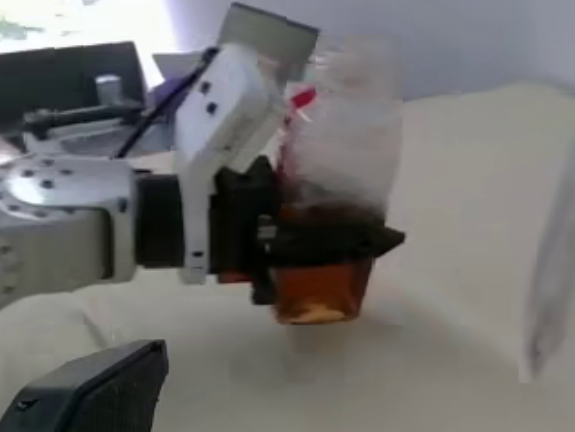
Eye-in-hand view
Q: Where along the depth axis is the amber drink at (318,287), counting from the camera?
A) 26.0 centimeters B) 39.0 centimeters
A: B)
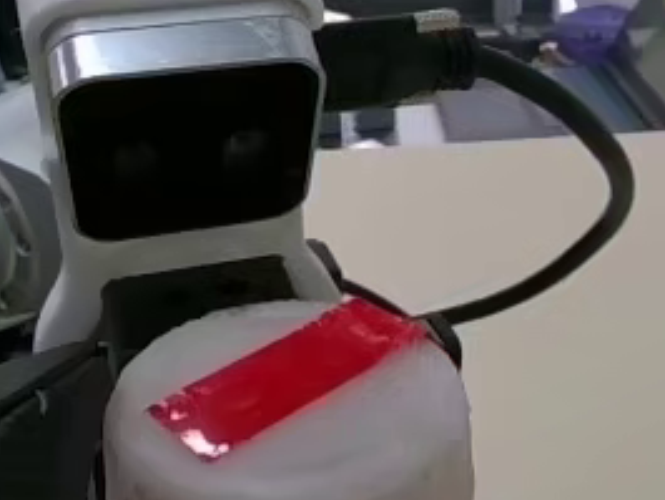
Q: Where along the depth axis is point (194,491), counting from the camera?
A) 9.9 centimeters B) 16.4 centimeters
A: A)
